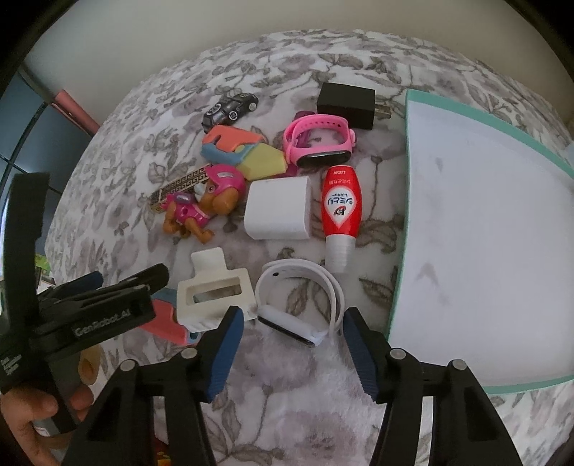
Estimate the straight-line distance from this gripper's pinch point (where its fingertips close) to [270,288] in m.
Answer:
0.031

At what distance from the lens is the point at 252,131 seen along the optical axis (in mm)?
206

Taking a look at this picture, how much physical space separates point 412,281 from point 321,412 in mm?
108

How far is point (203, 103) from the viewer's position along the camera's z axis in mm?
251

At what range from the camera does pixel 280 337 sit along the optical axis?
0.144 meters

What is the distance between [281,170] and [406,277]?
119mm

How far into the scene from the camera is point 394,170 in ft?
0.512

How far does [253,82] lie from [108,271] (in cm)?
31.8

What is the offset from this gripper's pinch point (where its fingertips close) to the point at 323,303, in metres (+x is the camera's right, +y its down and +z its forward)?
(0.021, -0.003, 0.014)

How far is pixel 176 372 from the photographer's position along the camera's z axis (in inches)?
2.51

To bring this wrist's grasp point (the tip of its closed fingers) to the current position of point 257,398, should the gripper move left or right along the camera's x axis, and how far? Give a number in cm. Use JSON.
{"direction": "left", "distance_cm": 2.5}

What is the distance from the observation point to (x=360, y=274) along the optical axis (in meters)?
0.143

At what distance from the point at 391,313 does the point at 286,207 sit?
0.302 ft

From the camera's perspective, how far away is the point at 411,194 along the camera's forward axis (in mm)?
144

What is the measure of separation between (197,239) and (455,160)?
0.787 ft

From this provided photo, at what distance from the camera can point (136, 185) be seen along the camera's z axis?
0.239 m

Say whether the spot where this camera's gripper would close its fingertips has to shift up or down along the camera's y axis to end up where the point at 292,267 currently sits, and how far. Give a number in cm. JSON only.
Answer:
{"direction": "up", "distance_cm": 2.7}

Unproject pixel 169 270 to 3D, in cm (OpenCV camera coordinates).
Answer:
(-11.3, 1.6, 18.3)

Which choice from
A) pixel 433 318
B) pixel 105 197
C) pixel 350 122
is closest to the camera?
pixel 433 318

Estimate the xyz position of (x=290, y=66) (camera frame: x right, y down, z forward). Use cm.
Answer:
(-0.1, -26.3, 22.9)

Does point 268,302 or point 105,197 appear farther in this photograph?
point 105,197

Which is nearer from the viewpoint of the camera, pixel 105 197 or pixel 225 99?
pixel 225 99

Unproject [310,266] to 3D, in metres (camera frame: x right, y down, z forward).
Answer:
(0.012, 0.008, 0.138)

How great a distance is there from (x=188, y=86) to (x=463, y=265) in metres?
0.490

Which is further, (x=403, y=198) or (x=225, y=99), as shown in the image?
(x=225, y=99)

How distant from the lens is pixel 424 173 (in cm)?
14.5

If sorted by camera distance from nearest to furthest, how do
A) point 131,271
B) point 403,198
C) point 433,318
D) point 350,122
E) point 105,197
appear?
point 433,318 → point 403,198 → point 350,122 → point 131,271 → point 105,197
